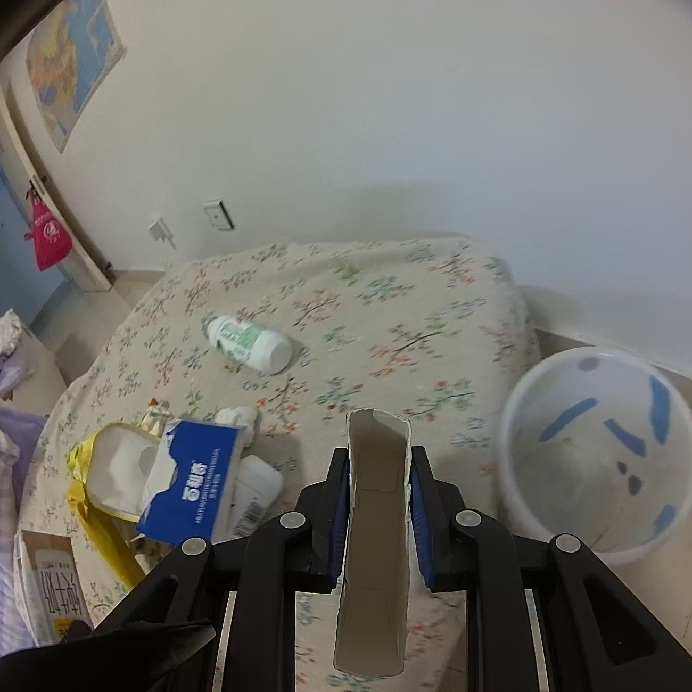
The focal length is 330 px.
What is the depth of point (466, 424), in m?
0.224
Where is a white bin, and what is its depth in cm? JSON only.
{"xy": [599, 458], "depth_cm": 31.8}
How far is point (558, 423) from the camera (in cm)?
33.6
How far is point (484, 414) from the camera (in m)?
0.227
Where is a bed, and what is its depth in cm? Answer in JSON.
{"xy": [378, 298], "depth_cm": 31.8}
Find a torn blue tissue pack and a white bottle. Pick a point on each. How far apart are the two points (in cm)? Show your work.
Torn blue tissue pack: at (192, 479), depth ≈ 17.4 cm
White bottle: at (249, 343), depth ≈ 28.6 cm
Offset in the image plane ≈ 9.5 cm
Depth offset = 28.6 - 17.4 = 11.2 cm
Distance = sqrt(offset in the image plane^2 + depth offset^2) = sqrt(9.5^2 + 11.2^2) = 14.7 cm
